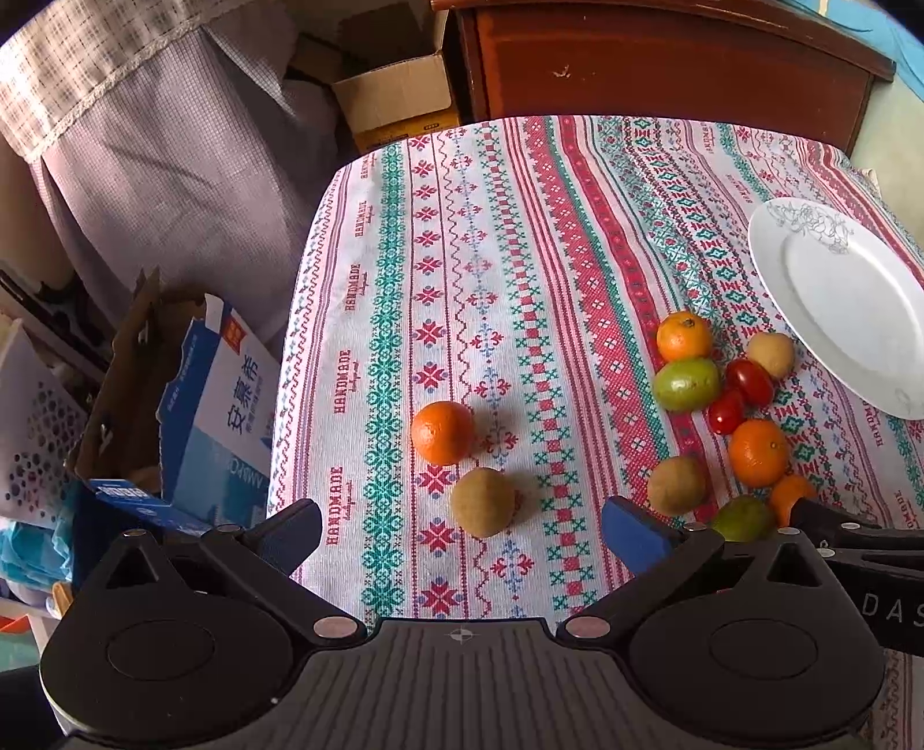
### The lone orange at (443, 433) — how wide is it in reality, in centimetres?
Best guess: 3.0 centimetres.

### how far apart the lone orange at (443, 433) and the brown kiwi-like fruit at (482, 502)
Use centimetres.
About 3.6 centimetres.

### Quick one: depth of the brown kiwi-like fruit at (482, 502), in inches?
Roughly 7.0 inches from the viewpoint.

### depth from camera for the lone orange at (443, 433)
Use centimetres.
I'd estimate 19.3 centimetres.

